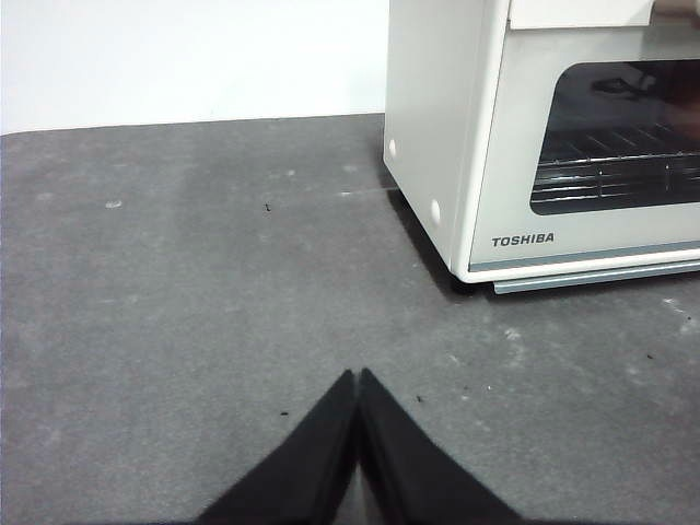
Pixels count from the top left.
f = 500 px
Range to the dark grey table seen at <198, 284>?
A: 21.4 centimeters
B: 36.5 centimeters
B

Please tell me the depth of the point at <676, 173> as seen from the camera.
A: 31.0 centimeters
B: 15.8 centimeters
A

Need to know if the point at <381, 240> is further from the camera than the point at <10, 123>.
A: No
B: Yes
A

Which is the far one, the point at <466, 144> or the point at <70, 152>?
A: the point at <70, 152>
B: the point at <466, 144>
A

From the camera's point of view, is the point at <672, 345> or the point at <53, 253> farther away?
A: the point at <672, 345>
B: the point at <53, 253>
B

Measure the point at <672, 345> to the dark grey table seen at <198, 284>, straight line.
A: 32.1 centimeters
B: 18.6 centimeters
A

What distance is there between the point at <53, 253> and the point at <10, 123>?
A: 22.4 centimeters
B: 35.9 centimeters
B

